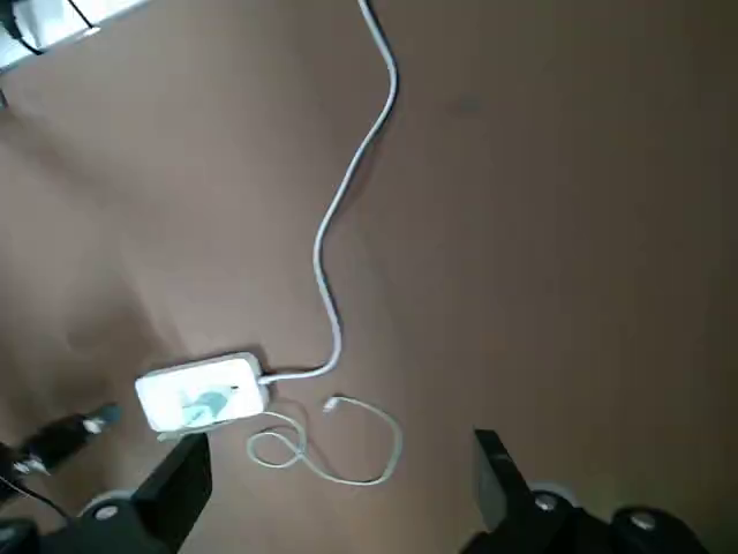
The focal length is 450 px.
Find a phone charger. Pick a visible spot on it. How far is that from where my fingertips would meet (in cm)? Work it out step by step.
Where the fingertips would meet: at (346, 435), depth ≈ 15.6 cm
Phone charger: at (211, 391), depth ≈ 63.7 cm
Ahead = object depth − fingertip depth = 63.7 − 15.6 = 48.1 cm
Right of the fingertips ≈ -21.9 cm
Down from the fingertips ≈ 10.7 cm
Total distance = √(ahead² + right² + down²) = √(48.1² + (-21.9)² + 10.7²) = 53.9 cm
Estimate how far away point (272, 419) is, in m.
0.668
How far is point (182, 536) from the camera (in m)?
0.115
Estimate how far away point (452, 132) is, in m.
0.557
